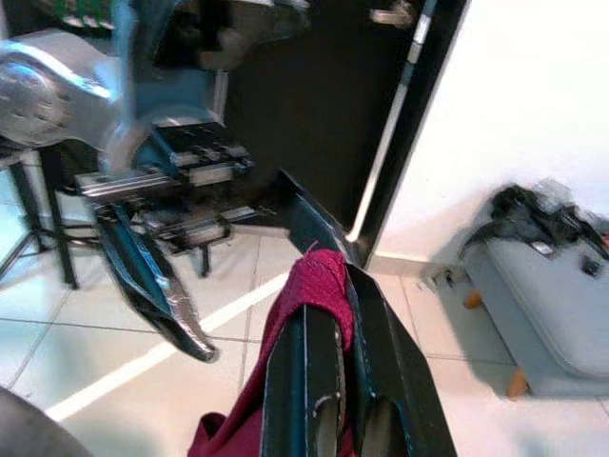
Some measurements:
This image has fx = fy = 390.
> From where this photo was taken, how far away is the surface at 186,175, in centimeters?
15.7 centimeters
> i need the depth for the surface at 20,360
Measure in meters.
0.997 meters
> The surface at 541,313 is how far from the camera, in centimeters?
94.0 centimeters
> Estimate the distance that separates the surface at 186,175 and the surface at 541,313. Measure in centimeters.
103.2 centimeters
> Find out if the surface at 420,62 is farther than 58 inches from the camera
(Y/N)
N
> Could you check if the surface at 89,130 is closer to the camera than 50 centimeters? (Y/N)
Y
